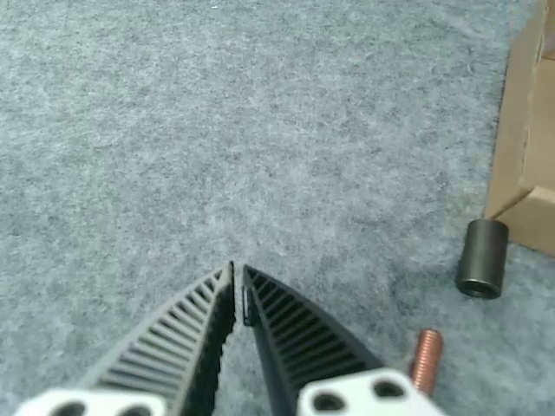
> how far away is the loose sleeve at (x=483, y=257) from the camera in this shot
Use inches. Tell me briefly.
The distance between the lens and the loose sleeve at (x=483, y=257) is 6.9 inches.
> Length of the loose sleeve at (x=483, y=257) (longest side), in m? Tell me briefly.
The object referred to as the loose sleeve at (x=483, y=257) is roughly 0.036 meters long.
